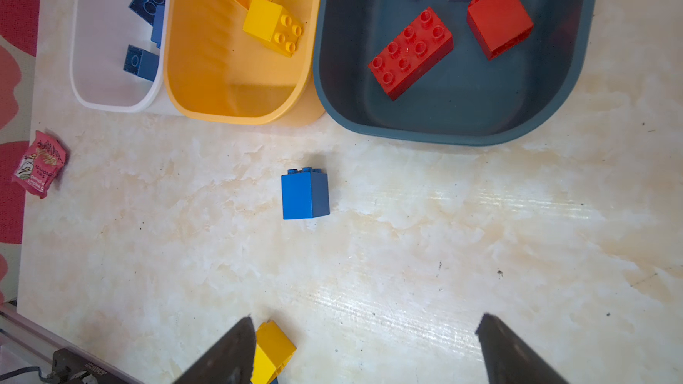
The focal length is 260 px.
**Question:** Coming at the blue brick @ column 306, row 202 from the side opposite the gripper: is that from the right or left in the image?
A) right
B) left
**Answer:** B)

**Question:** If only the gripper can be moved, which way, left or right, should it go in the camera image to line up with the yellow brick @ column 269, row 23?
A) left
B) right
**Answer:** A)

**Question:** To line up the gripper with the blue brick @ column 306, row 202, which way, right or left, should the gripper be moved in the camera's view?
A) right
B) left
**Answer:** B)

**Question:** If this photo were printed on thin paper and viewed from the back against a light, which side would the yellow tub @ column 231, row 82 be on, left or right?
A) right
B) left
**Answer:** A)

